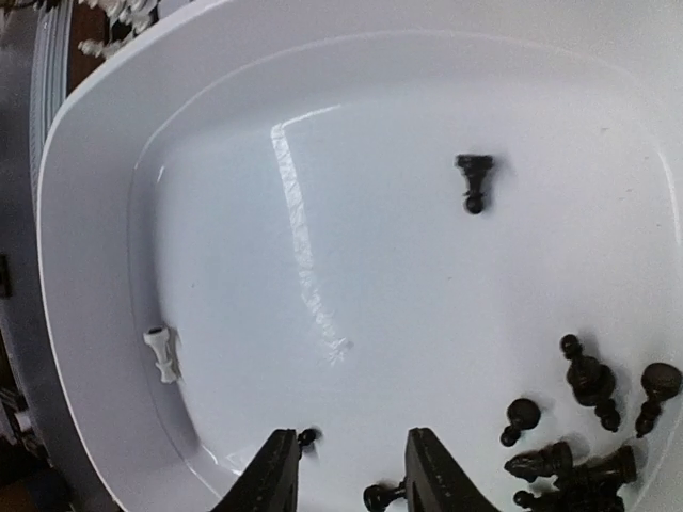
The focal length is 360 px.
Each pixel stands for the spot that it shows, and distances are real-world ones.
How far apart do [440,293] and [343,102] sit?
9.8cm

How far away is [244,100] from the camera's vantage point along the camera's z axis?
172 millimetres

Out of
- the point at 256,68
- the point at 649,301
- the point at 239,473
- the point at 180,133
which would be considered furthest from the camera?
the point at 239,473

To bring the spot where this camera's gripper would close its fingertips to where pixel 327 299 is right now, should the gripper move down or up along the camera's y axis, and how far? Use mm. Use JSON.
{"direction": "up", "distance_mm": 32}

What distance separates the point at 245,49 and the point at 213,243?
4.51 inches

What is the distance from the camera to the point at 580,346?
0.126 meters

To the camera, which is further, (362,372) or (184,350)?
(184,350)

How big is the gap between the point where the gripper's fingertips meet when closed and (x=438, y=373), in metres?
0.076

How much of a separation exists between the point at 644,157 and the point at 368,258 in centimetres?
13.0

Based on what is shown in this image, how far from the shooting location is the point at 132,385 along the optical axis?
218 millimetres

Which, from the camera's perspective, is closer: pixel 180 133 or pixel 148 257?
pixel 180 133

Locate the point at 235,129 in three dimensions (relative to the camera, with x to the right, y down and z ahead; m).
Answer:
(-0.062, -0.069, 0.187)

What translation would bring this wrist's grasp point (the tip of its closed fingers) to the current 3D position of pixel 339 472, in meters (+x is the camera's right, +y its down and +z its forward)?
(-0.006, 0.073, 0.094)

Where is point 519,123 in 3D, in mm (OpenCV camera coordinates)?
(70, -53, 130)

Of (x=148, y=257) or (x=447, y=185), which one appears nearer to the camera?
(x=447, y=185)

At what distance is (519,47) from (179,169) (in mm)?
198

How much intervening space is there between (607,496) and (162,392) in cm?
28.6

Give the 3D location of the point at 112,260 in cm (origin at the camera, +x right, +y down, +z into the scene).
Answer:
(-15.9, 0.5, 21.1)

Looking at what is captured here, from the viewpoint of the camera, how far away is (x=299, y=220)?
0.178 meters

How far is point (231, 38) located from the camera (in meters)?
0.119

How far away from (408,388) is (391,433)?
0.029 meters

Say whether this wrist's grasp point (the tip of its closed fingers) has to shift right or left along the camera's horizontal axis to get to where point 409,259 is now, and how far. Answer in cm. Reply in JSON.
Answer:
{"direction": "right", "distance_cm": 2.6}

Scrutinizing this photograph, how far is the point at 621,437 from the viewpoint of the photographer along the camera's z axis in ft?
0.390

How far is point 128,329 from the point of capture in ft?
0.726

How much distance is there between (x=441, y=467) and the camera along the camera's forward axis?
0.069 m

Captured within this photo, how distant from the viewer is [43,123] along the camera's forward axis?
320 millimetres

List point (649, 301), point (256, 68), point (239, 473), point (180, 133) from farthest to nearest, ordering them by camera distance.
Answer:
point (239, 473) > point (180, 133) > point (256, 68) > point (649, 301)
